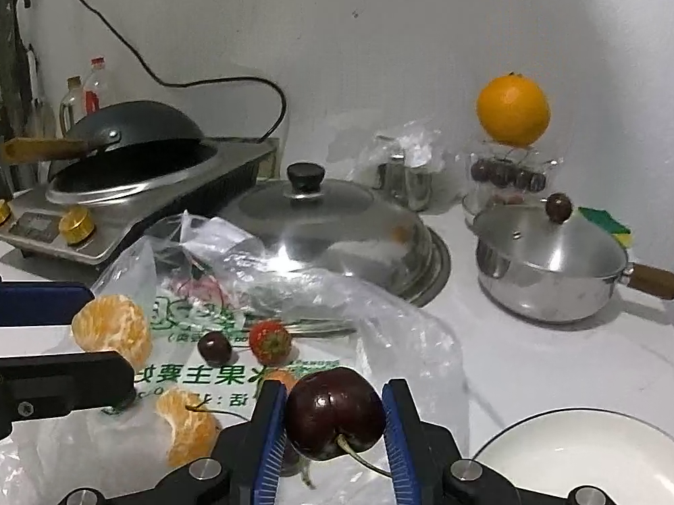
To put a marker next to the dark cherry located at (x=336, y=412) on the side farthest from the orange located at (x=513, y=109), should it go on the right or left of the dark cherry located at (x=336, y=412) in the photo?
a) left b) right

a)

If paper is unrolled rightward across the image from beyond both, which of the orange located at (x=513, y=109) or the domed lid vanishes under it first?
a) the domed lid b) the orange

a)

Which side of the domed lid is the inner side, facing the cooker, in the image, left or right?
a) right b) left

b)

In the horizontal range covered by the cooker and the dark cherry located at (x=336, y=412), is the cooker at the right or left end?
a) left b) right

a)

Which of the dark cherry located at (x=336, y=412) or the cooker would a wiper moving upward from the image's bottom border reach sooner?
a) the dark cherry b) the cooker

a)

